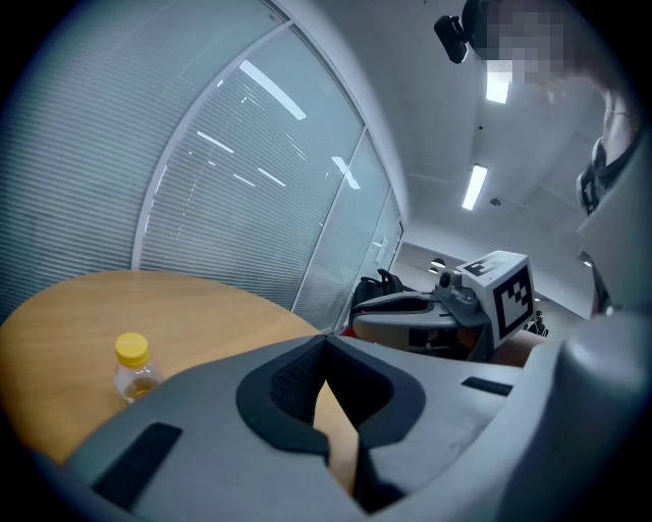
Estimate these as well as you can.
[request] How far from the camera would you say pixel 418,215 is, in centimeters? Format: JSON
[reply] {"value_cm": 370.9}
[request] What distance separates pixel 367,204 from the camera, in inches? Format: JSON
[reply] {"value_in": 68.8}
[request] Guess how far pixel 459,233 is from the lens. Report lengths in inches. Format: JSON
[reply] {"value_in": 124.9}
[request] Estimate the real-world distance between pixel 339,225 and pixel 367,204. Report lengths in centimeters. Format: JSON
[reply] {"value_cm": 56.6}
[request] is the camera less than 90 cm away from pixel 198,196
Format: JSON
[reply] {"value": true}
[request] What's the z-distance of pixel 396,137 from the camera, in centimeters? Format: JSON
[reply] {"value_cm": 180.6}
